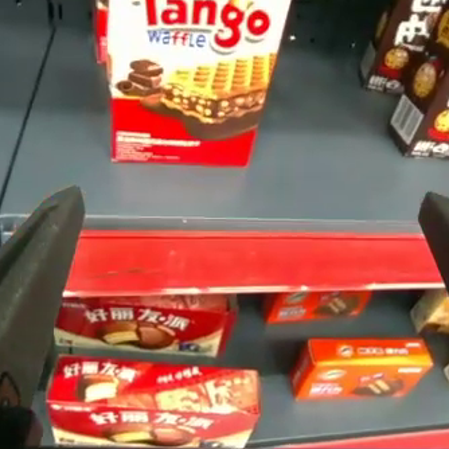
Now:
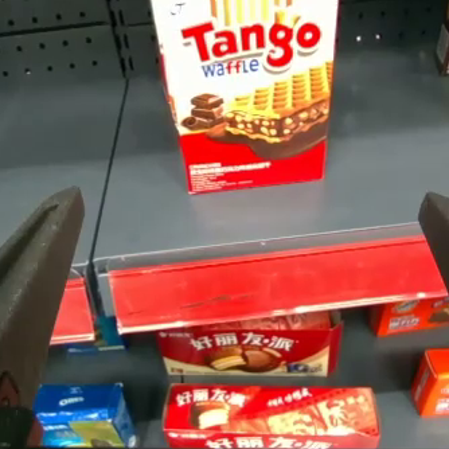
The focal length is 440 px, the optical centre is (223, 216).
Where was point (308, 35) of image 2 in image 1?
[258, 22]
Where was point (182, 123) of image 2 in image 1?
[116, 85]
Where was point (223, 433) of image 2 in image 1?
[109, 407]
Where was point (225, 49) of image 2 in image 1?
[174, 17]
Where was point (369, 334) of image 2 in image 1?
[259, 320]
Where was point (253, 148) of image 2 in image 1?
[185, 125]
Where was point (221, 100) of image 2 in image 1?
[161, 69]
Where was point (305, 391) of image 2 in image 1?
[196, 370]
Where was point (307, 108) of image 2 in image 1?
[244, 94]
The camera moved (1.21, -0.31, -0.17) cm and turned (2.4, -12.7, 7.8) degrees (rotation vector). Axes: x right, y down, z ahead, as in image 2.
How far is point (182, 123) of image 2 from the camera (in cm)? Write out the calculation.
In image 1: (116, 85)
Lens distortion: small
Without the rotation = (116, 85) rotated by (-2.4, 12.7, -7.8) degrees = (201, 117)
Disparity in x = 201 - 182 = 19 px
Pixels from centre = 201 - 223 = -22 px
Depth = (focal length * move right - pixels from centre * move ahead) / disparity = (440 * 1.21 - (-22) * (-0.17)) / 19 = (532.4 - 3.74) / 19 = 528.66 / 19 = 27.8 cm
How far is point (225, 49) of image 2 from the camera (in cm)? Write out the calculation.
In image 1: (174, 17)
Lens distortion: small
Without the rotation = (174, 17) rotated by (-2.4, 12.7, -7.8) degrees = (247, 42)
Disparity in x = 247 - 225 = 22 px
Pixels from centre = 247 - 223 = 24 px
Depth = (focal length * move right - pixels from centre * move ahead) / disparity = (440 * 1.21 - 24 * (-0.17)) / 22 = (532.4 - (-4.08)) / 22 = 536.48 / 22 = 24.4 cm
